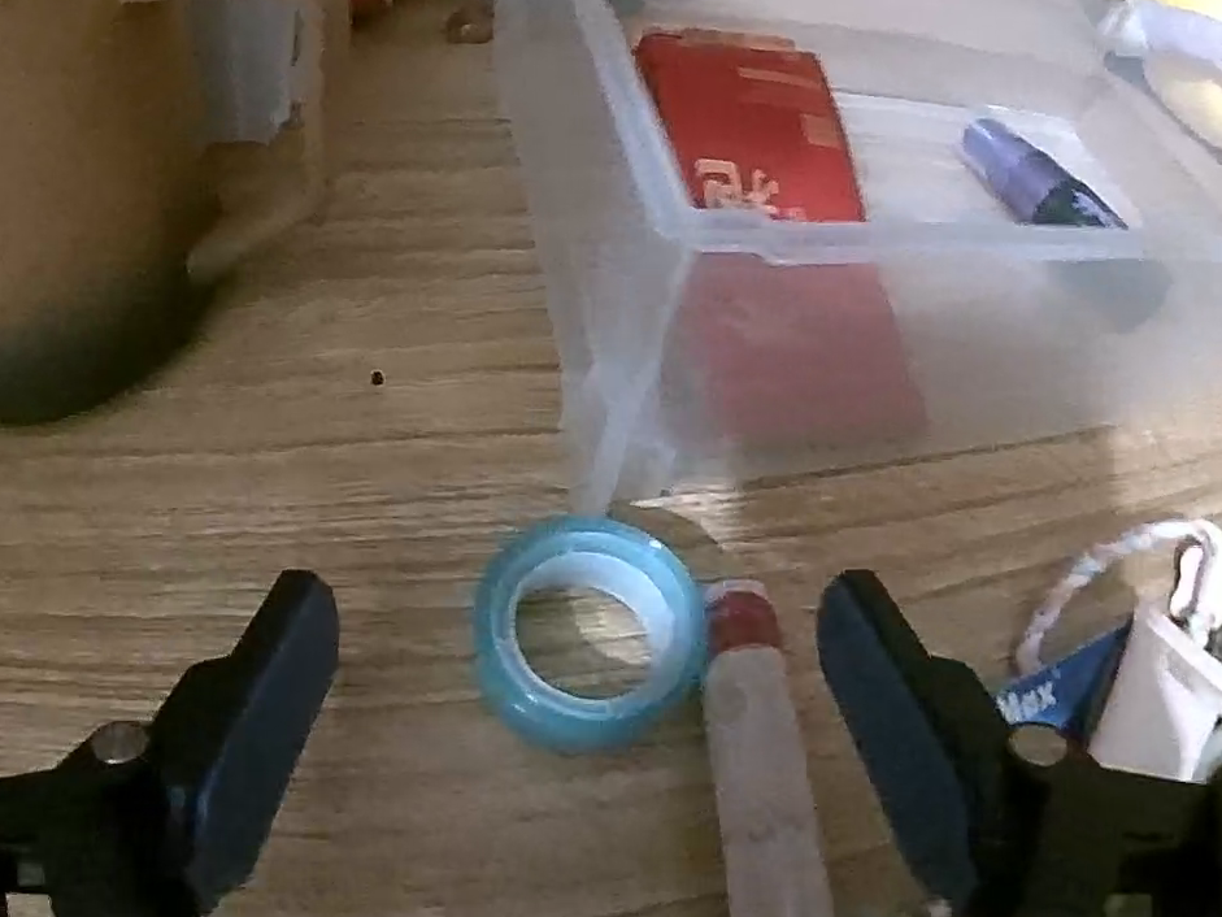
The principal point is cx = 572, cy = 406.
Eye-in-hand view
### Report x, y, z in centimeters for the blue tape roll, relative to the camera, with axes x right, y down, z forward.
0.0, 3.0, 13.4

